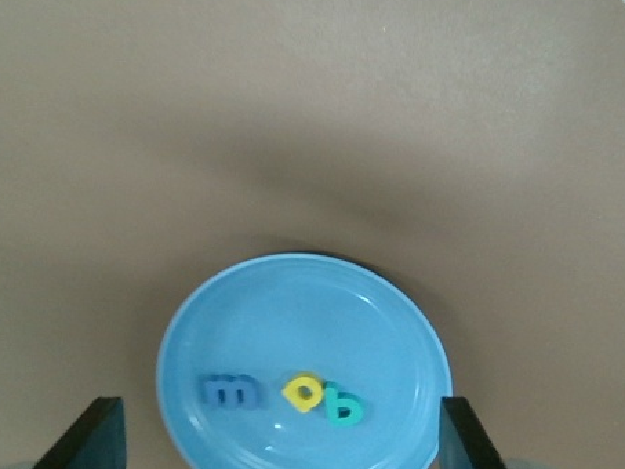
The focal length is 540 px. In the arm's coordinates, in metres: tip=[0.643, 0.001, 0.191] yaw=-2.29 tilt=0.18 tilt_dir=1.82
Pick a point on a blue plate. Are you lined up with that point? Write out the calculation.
Blue plate: pixel (301, 311)
Spot straight below the gripper: (333, 228)
Gap right in the picture ≈ -0.021 m
Gap up in the picture ≈ -0.056 m
Picture right, in the arm's axes = (cos(yaw), sin(yaw)) = (cos(-2.29), sin(-2.29)) = (-0.659, -0.752)
Picture up, in the arm's axes = (-sin(yaw), cos(yaw)) = (0.752, -0.659)
Move = gap right * picture right + gap up * picture up = -0.021 * (-0.659, -0.752) + (-0.056) * (0.752, -0.659) = (-0.028, 0.053) m
Goal = tip + move = (0.643, 0.001) + (-0.028, 0.053) = (0.615, 0.054) m
Distance to move = sqrt((-0.028)^2 + 0.053^2) = 0.060 m
Lined up (within 0.02 m)? 0.060 >= 0.02, so no
